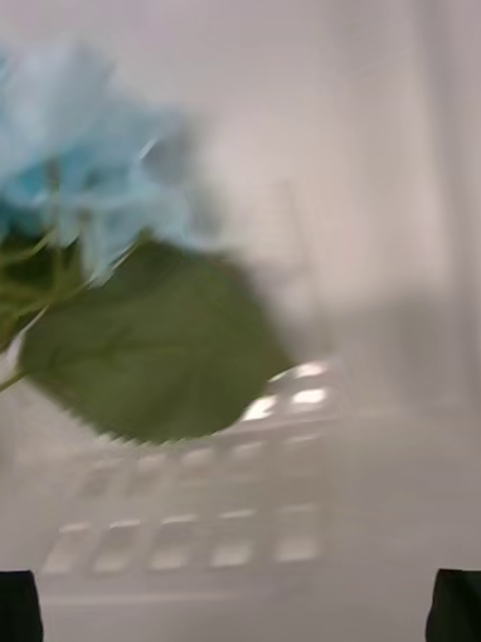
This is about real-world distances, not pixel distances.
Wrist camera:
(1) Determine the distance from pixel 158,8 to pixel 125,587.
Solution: 21.1 cm
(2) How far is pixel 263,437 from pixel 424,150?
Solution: 13.6 cm
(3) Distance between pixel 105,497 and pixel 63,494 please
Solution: 2.3 cm
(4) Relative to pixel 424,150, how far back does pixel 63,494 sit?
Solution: 5.1 cm
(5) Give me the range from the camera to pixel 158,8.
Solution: 18.1 cm
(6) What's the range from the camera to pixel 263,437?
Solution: 22.7 cm
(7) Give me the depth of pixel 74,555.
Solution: 19.3 cm
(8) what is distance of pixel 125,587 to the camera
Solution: 17.5 cm
